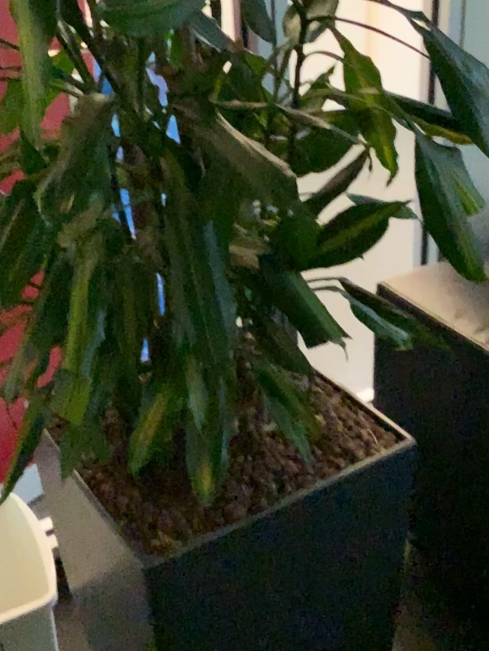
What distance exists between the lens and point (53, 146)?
80 centimetres

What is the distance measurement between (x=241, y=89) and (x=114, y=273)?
0.23 metres

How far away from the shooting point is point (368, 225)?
105 cm

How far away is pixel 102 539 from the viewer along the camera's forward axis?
1.19 m

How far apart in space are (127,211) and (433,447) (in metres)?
0.97

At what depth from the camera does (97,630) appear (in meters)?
1.37

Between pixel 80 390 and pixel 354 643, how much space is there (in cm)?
71

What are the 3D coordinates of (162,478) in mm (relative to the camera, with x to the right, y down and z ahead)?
(-101, 189, 1170)

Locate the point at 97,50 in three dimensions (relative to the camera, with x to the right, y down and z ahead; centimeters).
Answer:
(-14, -27, 91)

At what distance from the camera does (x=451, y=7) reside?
1.93 meters

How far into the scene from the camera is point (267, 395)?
40.8 inches

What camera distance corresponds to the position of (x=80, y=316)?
86 cm

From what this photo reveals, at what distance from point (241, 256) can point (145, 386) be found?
0.20 metres

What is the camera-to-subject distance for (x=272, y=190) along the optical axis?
76 centimetres

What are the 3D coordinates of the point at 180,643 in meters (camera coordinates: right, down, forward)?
(-0.08, 0.38, 1.14)

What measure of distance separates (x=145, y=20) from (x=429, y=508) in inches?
52.2

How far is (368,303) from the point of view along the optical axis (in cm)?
103
